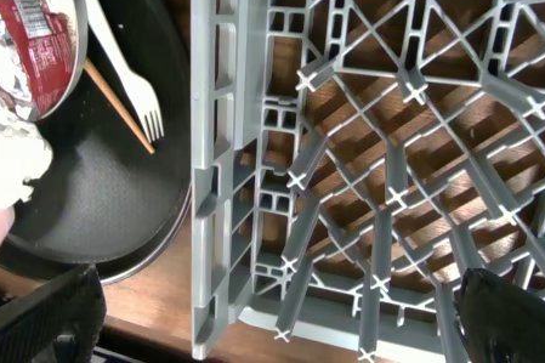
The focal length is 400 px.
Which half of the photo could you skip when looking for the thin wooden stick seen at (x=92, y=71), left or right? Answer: right
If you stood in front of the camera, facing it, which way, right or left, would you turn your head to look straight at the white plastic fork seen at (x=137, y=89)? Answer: right
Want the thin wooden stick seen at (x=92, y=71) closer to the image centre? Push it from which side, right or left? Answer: left
